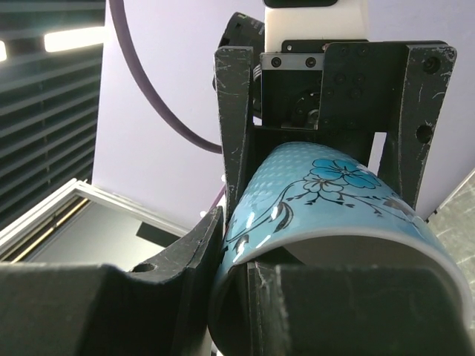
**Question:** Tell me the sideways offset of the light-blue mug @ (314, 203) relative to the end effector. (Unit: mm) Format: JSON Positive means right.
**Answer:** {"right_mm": 27}

